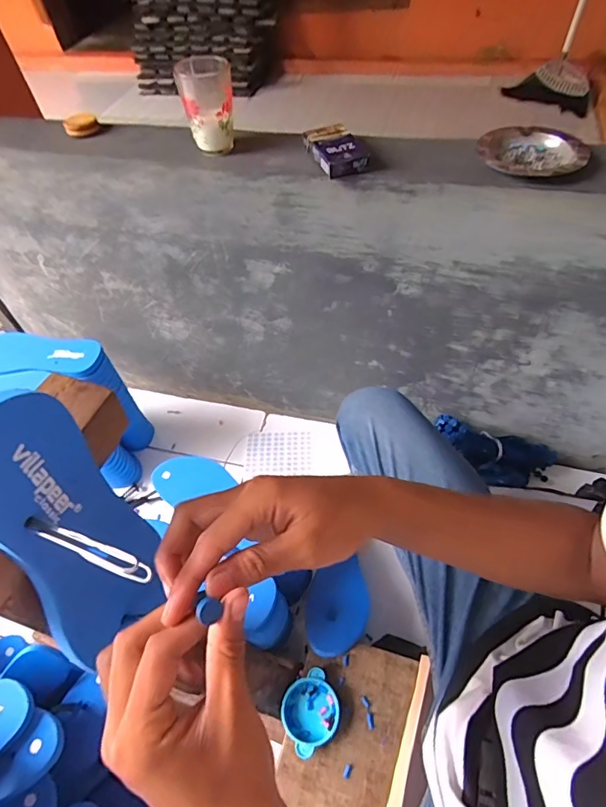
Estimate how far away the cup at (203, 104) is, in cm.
58.2
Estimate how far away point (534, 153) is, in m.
0.507
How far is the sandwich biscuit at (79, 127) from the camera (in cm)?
66.0
